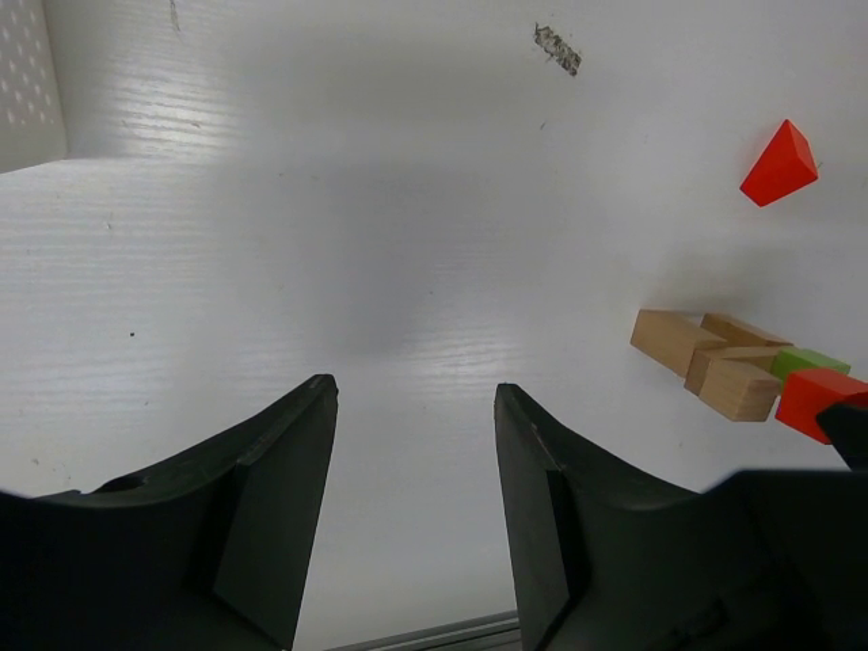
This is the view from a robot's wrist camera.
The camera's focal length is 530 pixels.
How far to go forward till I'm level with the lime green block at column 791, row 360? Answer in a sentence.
Projected onto the approach axis, the distance from the fingertips to the lime green block at column 791, row 360 comes to 93 millimetres.

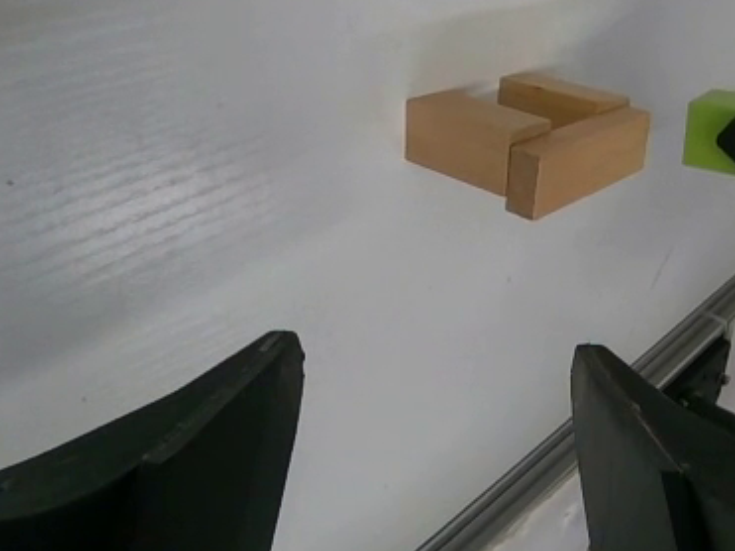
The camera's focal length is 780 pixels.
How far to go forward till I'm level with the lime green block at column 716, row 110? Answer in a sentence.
Projected onto the approach axis, the distance from the fingertips to the lime green block at column 716, row 110 comes to 144 millimetres.

